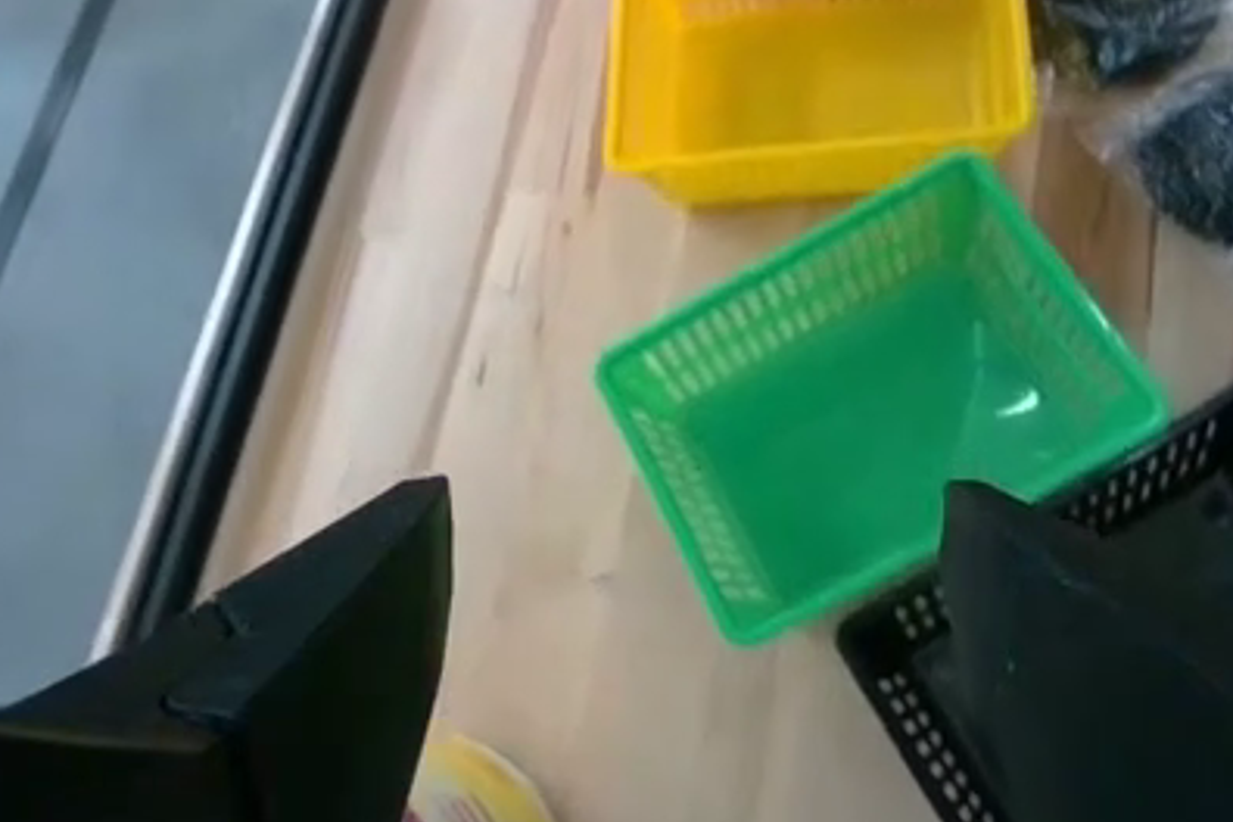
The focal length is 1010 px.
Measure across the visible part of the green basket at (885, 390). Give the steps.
Real size ≈ 15.2 cm
Opposite edges: (657, 516), (1074, 280)
Size in pixels = √((1074 - 657)² + (516 - 280)²) = 479 px
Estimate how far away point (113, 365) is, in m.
1.590
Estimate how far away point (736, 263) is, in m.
0.414
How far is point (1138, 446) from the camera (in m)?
0.301
